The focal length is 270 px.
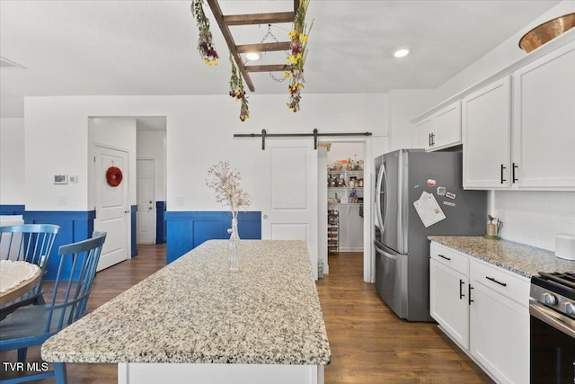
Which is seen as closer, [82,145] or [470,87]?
[470,87]

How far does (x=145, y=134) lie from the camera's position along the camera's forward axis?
6.06m

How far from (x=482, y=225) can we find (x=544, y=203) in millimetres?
599

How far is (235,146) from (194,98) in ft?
2.93

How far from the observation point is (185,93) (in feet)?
12.3

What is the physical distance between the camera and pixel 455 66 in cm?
295

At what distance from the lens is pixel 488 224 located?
8.40 ft

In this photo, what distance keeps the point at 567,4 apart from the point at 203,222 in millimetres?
4075

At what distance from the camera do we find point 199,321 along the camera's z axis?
880 millimetres

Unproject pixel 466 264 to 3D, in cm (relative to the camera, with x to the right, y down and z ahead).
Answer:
(134, 54, 203)

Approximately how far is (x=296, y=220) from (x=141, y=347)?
10.3ft

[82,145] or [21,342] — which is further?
[82,145]

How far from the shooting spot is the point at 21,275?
1.67 meters

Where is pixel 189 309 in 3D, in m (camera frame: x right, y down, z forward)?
(-0.35, 0.42, 0.97)

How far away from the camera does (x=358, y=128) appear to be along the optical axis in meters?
3.81

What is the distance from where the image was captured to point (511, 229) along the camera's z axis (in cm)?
236

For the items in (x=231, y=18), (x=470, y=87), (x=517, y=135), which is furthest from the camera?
(x=470, y=87)

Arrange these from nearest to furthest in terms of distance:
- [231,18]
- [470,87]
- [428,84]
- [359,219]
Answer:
[231,18] < [470,87] < [428,84] < [359,219]

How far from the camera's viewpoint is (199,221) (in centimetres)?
385

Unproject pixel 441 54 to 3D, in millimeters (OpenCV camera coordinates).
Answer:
(1517, -1354, 2678)

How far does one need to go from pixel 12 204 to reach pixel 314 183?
213 inches

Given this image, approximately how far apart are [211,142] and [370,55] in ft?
7.60

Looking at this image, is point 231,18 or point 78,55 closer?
point 231,18
